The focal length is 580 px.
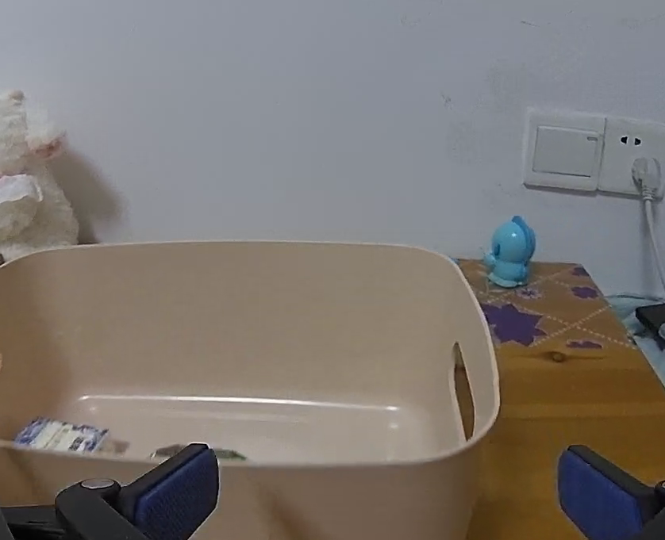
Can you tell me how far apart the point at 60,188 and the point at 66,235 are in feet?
0.27

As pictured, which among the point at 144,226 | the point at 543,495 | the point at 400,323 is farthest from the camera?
the point at 144,226

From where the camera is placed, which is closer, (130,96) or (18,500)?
(18,500)

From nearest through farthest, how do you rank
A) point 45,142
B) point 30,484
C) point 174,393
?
point 30,484 < point 174,393 < point 45,142

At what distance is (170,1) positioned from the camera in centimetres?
57.5

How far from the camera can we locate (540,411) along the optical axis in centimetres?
39.0

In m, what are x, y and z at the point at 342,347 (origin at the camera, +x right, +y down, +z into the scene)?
(0.006, 0.050, 0.381)

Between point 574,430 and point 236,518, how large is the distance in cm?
26.9

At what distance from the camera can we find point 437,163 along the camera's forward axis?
24.53 inches

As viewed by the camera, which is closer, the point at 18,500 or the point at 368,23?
the point at 18,500

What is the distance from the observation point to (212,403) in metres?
0.40

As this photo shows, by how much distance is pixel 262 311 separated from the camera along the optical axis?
1.239 ft

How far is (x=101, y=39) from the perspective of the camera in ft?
1.95

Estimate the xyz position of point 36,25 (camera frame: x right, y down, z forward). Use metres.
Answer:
(-0.347, -0.287, 0.591)

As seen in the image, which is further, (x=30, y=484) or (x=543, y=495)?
(x=543, y=495)

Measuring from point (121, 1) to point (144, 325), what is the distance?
39.7cm

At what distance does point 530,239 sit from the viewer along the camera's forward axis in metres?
0.56

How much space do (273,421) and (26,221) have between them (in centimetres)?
36.3

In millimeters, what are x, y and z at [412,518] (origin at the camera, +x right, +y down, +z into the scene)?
(26, 85, 190)

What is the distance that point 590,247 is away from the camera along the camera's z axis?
0.64 meters

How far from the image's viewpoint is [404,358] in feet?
1.22

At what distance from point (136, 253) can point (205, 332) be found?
69 mm

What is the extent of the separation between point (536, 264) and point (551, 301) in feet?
0.31
